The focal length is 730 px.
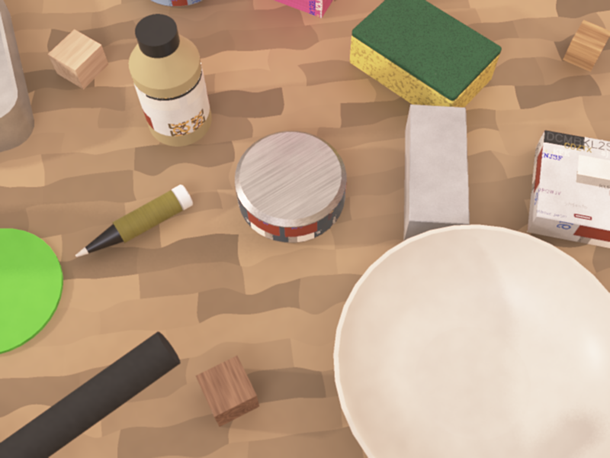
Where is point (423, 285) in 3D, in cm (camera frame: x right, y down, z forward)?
(8.6, 4.1, 52.8)

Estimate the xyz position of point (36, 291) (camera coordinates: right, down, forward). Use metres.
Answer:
(-0.200, 0.046, 0.542)

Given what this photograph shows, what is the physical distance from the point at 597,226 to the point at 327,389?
0.760ft

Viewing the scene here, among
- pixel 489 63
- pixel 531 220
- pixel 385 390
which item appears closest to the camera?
pixel 385 390

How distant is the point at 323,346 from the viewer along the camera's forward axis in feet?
1.725

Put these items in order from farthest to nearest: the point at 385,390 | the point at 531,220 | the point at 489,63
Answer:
1. the point at 489,63
2. the point at 531,220
3. the point at 385,390

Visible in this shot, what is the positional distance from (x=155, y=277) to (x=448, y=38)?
1.004 feet

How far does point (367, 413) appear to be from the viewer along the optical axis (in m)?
0.480

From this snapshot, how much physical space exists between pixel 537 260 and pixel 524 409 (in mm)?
103

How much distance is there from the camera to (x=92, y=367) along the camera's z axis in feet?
1.706

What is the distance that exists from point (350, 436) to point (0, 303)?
0.272 meters

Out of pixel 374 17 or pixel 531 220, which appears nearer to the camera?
pixel 531 220

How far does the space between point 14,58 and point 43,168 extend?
0.339ft

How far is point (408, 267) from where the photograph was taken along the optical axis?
520mm

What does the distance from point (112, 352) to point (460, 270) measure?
258 mm

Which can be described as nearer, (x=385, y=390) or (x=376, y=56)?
(x=385, y=390)

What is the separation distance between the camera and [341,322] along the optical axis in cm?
48.0

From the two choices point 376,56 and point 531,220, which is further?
point 376,56

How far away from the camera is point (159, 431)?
0.499 metres

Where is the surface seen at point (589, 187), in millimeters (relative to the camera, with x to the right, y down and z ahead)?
(216, -31, 553)

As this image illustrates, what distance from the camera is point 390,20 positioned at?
612mm

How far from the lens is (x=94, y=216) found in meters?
0.575

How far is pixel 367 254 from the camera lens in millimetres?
559
